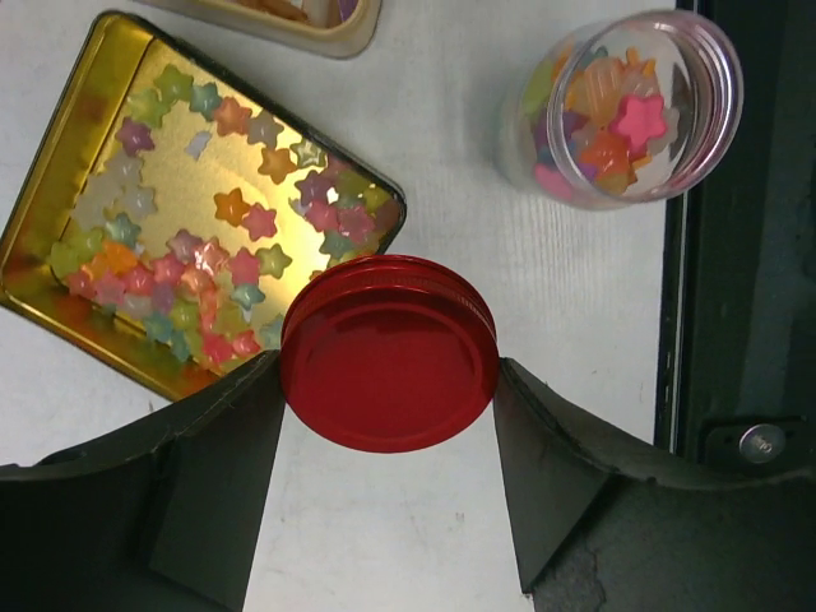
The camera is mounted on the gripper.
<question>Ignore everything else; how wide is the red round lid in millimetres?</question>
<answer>59 millimetres</answer>
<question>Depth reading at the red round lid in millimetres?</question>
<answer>135 millimetres</answer>
